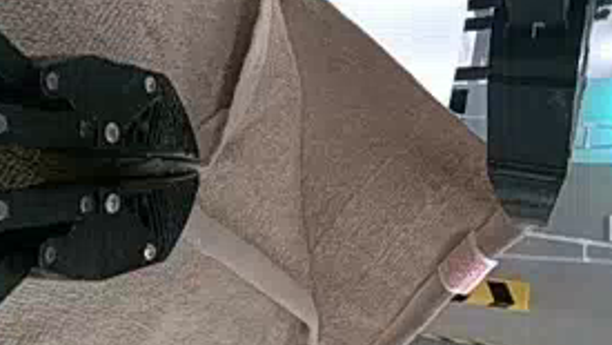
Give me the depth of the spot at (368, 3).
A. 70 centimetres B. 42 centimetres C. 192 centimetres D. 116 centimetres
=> B. 42 centimetres
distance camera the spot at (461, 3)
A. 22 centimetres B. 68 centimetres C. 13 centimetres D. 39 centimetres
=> B. 68 centimetres
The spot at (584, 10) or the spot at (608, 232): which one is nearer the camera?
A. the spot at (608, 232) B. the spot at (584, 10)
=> B. the spot at (584, 10)
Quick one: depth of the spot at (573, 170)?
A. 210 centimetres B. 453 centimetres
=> A. 210 centimetres
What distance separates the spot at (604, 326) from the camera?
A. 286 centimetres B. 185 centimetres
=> B. 185 centimetres
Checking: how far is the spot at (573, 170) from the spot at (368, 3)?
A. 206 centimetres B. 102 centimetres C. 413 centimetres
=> A. 206 centimetres
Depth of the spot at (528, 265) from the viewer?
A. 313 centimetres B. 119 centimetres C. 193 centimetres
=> C. 193 centimetres
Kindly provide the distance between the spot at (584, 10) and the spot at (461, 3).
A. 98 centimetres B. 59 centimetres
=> B. 59 centimetres
